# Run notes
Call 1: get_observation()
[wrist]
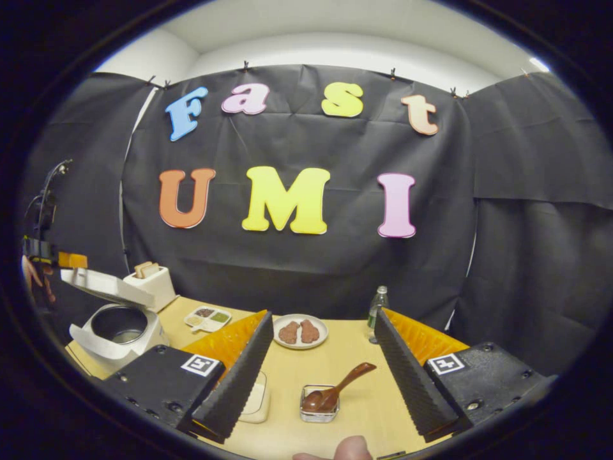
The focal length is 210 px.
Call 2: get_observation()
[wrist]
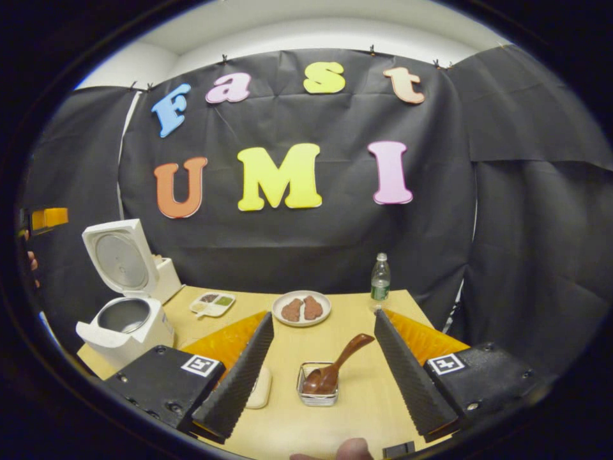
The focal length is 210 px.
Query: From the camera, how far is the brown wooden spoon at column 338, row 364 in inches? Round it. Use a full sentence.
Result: Along the camera's viewing axis, the brown wooden spoon at column 338, row 364 is 11 inches out.
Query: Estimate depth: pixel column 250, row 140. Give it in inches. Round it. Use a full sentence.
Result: The image puts pixel column 250, row 140 at a depth of 32 inches.
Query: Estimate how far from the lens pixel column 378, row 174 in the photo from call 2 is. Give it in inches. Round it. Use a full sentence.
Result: The camera is separated from pixel column 378, row 174 in the photo from call 2 by 31 inches.
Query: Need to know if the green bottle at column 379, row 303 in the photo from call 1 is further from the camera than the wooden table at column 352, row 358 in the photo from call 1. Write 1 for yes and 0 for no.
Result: 1
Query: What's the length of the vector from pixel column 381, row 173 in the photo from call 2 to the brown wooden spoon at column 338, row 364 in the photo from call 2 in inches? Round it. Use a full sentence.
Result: Taking depth into account, pixel column 381, row 173 in the photo from call 2 and the brown wooden spoon at column 338, row 364 in the photo from call 2 are 30 inches apart.
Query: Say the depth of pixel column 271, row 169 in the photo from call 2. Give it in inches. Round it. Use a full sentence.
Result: The depth of pixel column 271, row 169 in the photo from call 2 is 33 inches.
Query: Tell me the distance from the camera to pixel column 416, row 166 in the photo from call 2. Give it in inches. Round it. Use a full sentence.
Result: Looking through the camera, pixel column 416, row 166 in the photo from call 2 is about 30 inches away.
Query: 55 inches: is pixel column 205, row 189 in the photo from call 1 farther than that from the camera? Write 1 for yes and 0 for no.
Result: 0
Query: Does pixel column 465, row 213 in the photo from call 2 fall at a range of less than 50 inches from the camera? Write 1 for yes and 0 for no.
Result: 1
